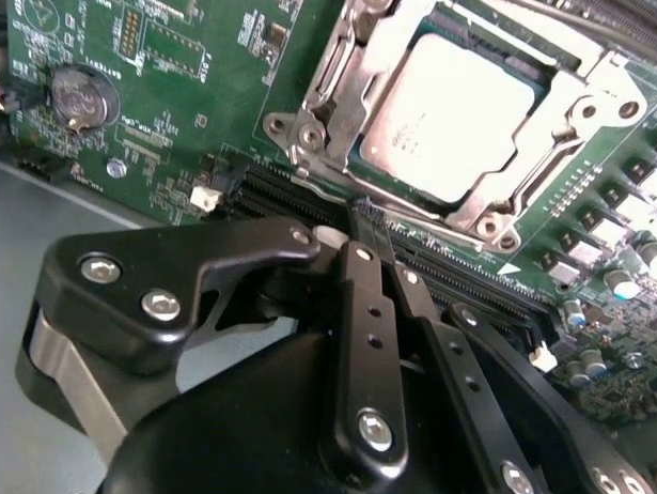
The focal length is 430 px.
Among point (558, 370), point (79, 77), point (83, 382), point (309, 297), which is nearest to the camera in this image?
point (83, 382)

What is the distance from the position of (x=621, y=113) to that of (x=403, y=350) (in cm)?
9.9

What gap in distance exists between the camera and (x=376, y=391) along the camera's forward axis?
0.073 m

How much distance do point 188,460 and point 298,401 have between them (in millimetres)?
22

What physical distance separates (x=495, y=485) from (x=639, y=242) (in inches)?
4.98

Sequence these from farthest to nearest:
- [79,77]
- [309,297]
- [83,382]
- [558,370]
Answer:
[558,370]
[79,77]
[309,297]
[83,382]

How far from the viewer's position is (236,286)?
105mm

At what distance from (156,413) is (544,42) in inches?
5.17

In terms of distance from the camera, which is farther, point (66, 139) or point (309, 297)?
point (66, 139)

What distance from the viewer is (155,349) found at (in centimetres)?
7.0

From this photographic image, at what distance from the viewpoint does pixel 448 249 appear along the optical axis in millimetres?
163

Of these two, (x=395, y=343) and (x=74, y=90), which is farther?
(x=74, y=90)

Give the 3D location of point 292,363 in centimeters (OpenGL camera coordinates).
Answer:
(-0.7, -2.2, -8.1)

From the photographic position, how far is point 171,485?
0.172 ft

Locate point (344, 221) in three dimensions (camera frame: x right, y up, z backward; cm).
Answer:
(0.6, 0.9, -16.0)

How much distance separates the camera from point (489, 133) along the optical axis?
12.9 centimetres

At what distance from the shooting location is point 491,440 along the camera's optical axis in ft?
0.239

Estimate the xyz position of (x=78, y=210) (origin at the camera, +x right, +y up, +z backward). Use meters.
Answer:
(-0.100, 0.015, -0.168)

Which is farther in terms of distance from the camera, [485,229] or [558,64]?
[485,229]

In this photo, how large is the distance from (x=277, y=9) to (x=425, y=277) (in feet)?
0.354

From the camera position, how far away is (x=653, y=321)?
168mm

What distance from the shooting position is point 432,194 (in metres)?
0.143

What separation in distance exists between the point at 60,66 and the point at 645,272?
8.78 inches
